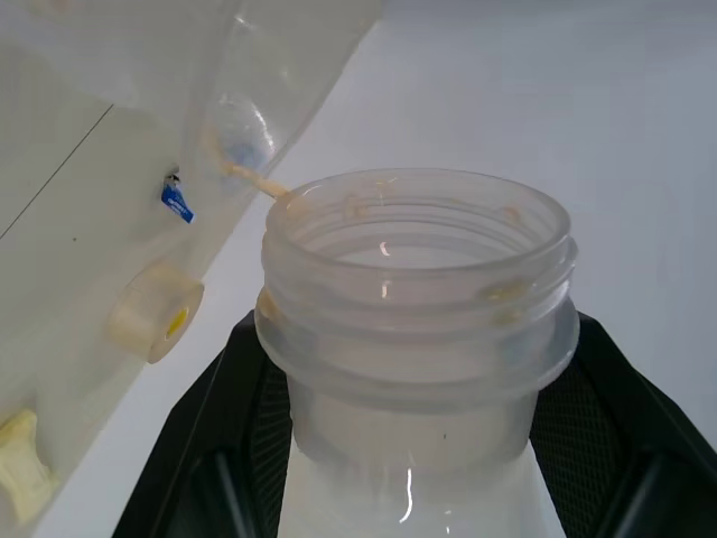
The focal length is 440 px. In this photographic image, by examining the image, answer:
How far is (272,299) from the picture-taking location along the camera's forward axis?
73 millimetres

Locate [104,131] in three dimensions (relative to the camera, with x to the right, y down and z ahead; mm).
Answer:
(-165, -91, 293)

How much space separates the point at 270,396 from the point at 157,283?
0.46 metres

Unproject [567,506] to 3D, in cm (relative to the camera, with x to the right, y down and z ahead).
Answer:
(3.5, 3.8, 7.0)

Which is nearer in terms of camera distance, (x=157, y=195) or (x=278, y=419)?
(x=278, y=419)

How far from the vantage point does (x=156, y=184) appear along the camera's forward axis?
399 mm

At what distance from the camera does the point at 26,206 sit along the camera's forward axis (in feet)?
0.87

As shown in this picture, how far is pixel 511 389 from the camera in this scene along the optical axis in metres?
0.07

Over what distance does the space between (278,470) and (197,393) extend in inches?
0.77

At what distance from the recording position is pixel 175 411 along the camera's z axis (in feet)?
0.21

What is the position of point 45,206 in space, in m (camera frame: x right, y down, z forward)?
(-0.196, -0.039, 0.280)

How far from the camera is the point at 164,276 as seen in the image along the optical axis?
491mm

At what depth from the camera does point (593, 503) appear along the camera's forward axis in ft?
0.21

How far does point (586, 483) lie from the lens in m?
0.07

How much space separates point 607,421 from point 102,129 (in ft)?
1.06

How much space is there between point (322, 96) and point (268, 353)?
0.74m

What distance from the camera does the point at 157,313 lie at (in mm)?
461

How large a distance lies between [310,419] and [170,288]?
0.45 meters

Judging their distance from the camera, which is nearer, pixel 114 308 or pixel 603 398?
pixel 603 398

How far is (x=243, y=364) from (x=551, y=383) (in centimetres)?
5.1

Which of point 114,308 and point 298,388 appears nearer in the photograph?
point 298,388
